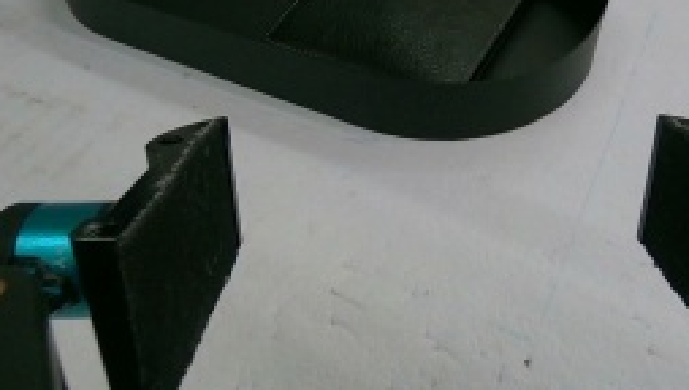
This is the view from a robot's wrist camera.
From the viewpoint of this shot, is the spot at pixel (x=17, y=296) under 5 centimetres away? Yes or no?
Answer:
No.
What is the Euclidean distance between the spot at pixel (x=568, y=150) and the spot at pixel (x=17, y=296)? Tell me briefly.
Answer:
About 20.8 centimetres.
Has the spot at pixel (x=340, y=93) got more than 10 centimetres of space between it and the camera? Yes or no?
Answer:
Yes.
